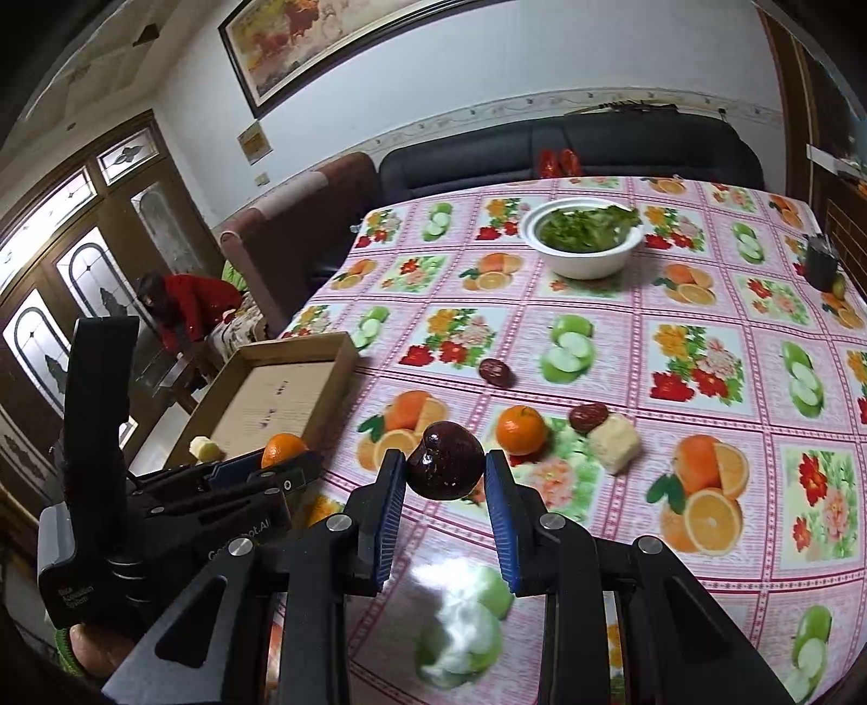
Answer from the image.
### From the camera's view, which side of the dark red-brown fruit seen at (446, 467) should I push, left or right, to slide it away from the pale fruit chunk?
right

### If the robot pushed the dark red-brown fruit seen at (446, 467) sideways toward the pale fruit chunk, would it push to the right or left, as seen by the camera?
right

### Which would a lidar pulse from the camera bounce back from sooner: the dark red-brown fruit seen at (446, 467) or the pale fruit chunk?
the dark red-brown fruit

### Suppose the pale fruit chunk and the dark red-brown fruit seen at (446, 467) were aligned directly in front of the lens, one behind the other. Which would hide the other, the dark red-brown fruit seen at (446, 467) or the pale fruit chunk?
the dark red-brown fruit

